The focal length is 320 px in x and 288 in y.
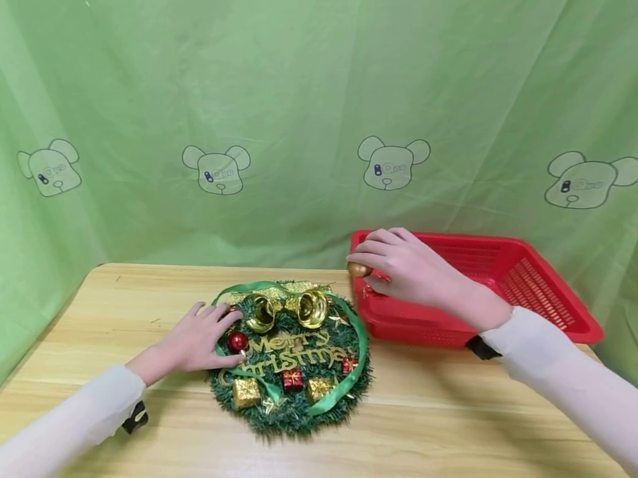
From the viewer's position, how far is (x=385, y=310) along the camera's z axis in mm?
628

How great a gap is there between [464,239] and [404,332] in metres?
0.272

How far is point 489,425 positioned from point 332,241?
0.428 m

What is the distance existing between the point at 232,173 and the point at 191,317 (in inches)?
11.59

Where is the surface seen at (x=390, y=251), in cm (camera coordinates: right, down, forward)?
(8.8, 1.7, 42.5)

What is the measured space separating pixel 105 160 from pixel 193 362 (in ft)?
1.381

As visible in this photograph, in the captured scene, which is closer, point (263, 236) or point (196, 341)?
point (196, 341)

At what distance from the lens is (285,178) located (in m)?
0.611

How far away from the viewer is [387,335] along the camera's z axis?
1.994ft

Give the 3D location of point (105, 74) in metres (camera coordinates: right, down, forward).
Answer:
(-0.311, -0.269, 0.424)

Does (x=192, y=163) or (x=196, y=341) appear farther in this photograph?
(x=192, y=163)

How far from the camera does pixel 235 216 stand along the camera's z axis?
65.7 cm

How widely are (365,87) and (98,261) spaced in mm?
696

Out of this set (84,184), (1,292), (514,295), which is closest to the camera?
(1,292)

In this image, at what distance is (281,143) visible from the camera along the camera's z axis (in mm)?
560

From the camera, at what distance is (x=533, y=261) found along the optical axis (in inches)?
27.07

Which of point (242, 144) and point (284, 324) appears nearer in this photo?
point (242, 144)

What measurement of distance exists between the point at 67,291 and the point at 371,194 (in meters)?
0.661

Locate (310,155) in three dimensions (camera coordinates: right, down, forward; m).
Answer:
(-0.016, -0.169, 0.585)

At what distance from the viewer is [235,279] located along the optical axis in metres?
0.716

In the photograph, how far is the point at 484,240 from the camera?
71.8 centimetres

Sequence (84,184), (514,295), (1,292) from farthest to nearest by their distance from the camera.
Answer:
(514,295) > (84,184) > (1,292)

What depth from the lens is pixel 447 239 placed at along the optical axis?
733mm
